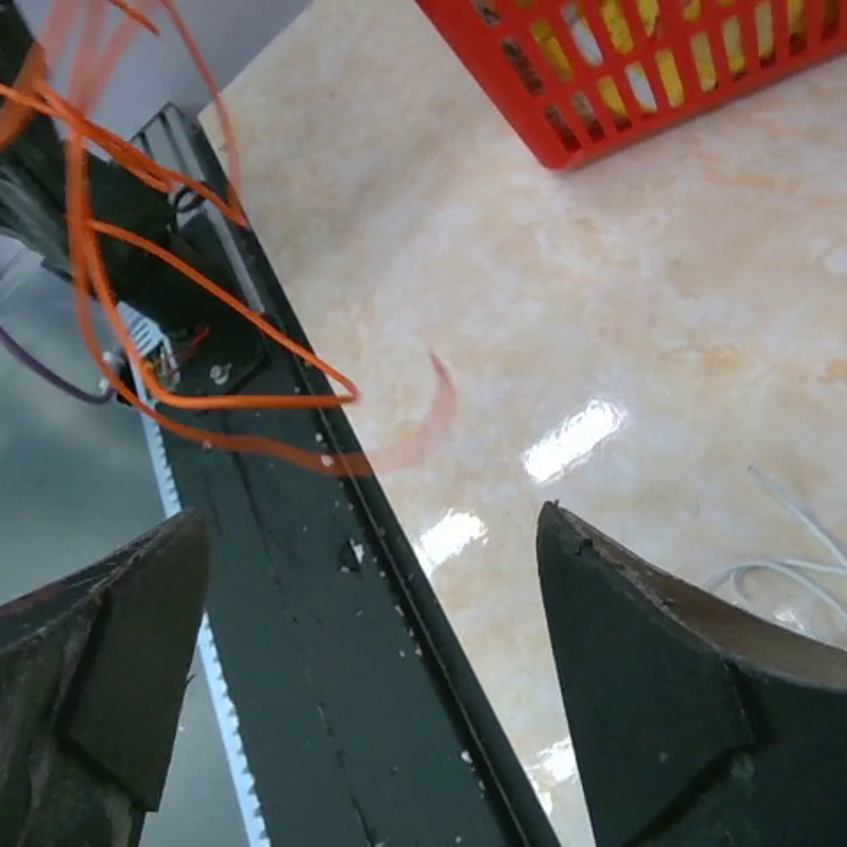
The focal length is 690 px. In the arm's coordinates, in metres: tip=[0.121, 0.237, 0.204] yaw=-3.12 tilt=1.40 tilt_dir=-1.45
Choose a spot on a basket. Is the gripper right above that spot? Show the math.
Basket: pixel (586, 74)
Where the gripper would land: (605, 661)
Error right in the picture ≈ 0.051 m (measured in the arm's xy plane; from this camera angle, the point appears left of the landing spot)
Error up in the picture ≈ 0.260 m
Picture right, in the arm's axes = (cos(yaw), sin(yaw)) = (cos(-3.12), sin(-3.12)) = (-1.000, -0.022)
Picture up, in the arm's axes = (-sin(yaw), cos(yaw)) = (0.022, -1.000)
Move = error right × picture right + error up × picture up = 0.051 × (-1.000, -0.022) + 0.260 × (0.022, -1.000) = (-0.045, -0.261) m
Target = tip + move = (0.121, 0.237) + (-0.045, -0.261) = (0.076, -0.024) m
Distance to move = √((-0.045)² + (-0.261)²) = 0.265 m
Lined up (within 0.02 m)? 0.265 ≥ 0.02, so no
